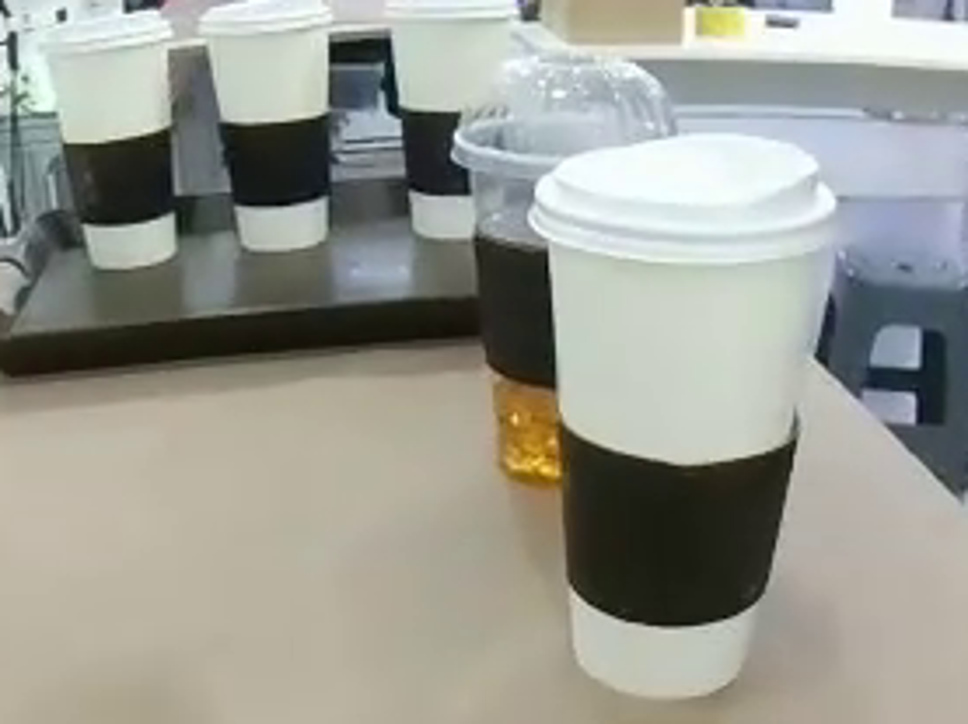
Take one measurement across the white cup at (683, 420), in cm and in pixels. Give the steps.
Physical size ~ 17.7 cm
Opposite edges: (683, 138), (683, 697)
Size in pixels = 697 - 138 = 559 px
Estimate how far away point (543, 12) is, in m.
1.973
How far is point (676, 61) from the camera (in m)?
1.756
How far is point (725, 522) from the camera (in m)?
0.367
